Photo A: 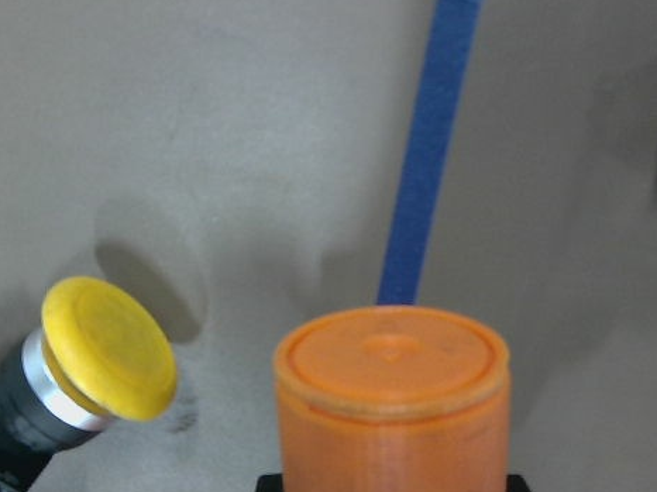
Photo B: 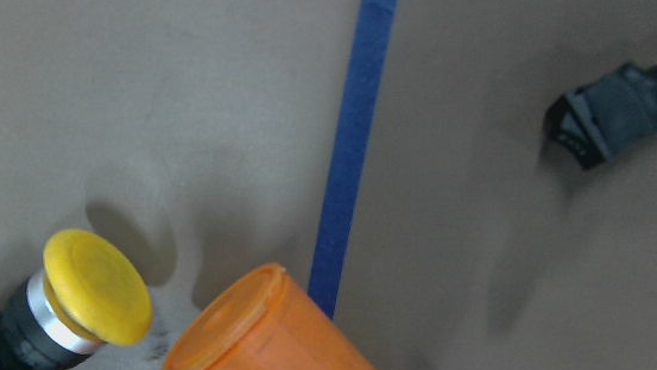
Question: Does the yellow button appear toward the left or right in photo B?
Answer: Left.

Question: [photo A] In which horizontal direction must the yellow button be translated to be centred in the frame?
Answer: Right.

